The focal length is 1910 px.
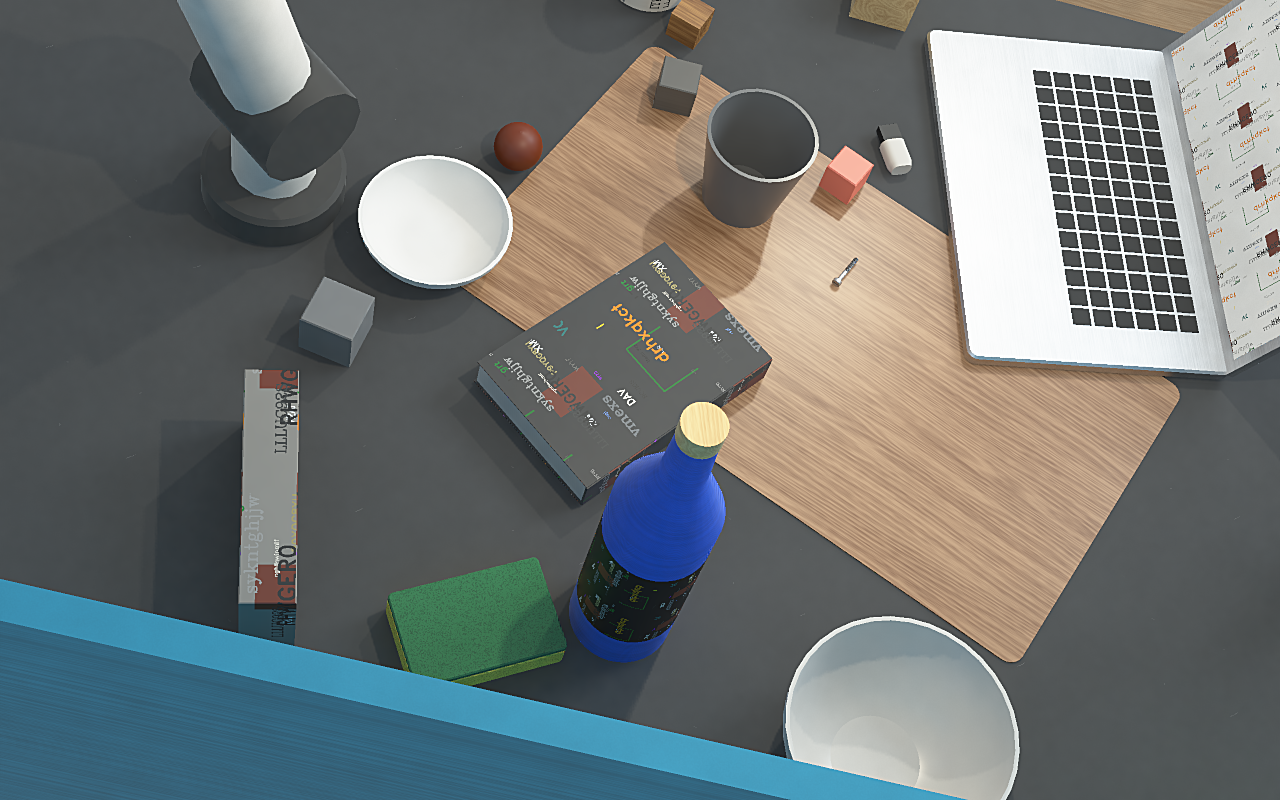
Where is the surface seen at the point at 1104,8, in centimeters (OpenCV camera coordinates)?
(66.2, -55.8, 271.7)

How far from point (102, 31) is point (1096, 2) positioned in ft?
5.297

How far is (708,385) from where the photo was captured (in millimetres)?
1464

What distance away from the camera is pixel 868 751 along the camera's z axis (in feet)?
4.511

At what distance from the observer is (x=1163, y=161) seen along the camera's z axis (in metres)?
1.676

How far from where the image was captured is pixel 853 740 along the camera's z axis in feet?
4.518

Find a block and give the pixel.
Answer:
(677, 86)

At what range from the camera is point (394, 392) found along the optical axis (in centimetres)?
144.9

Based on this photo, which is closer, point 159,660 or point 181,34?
point 159,660

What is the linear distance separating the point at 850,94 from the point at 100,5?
0.639m

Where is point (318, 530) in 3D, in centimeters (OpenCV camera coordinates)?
(-23.4, 9.5, 138.5)

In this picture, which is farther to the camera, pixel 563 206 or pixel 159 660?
pixel 563 206

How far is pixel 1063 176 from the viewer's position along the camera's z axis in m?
1.648

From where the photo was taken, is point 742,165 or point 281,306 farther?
point 742,165

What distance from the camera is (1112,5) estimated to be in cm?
272.2

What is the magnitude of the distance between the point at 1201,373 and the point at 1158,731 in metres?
0.318

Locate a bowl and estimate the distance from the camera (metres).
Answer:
(435, 222), 1.522 metres

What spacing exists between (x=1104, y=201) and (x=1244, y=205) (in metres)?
0.115

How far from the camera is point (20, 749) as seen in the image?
1.062 m
